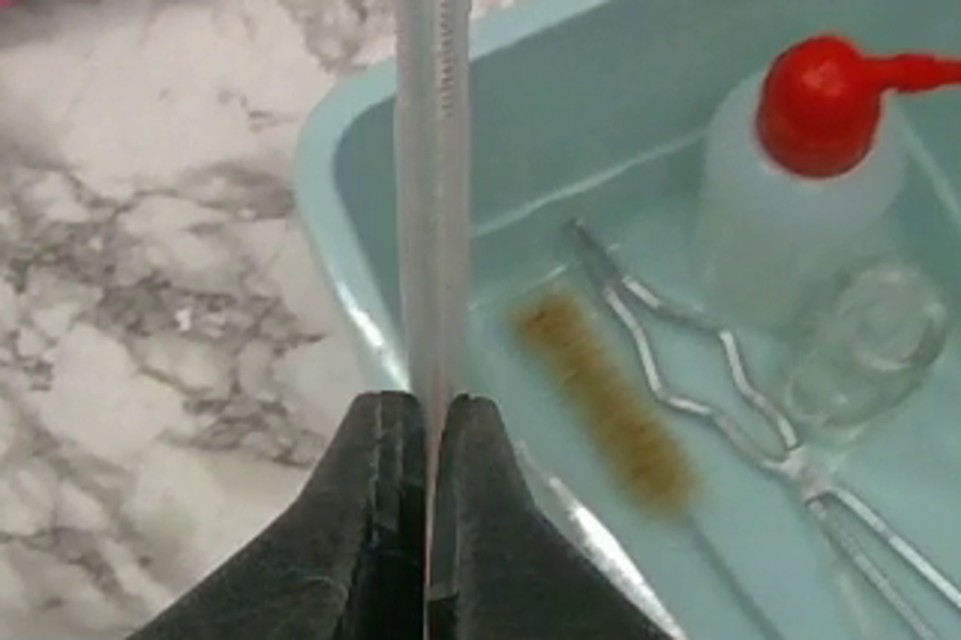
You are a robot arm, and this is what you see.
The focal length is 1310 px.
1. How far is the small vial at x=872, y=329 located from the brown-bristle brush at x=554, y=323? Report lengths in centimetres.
Around 12.7 centimetres.
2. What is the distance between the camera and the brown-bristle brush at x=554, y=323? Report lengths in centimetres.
Depth: 47.2 centimetres.
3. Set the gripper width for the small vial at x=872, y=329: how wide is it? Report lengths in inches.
1.5 inches, roughly.
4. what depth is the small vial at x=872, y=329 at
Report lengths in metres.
Close to 0.380 metres.
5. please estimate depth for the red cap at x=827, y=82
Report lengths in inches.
13.5 inches or so.
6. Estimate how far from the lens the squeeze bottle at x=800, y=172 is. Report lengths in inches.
Around 14.5 inches.
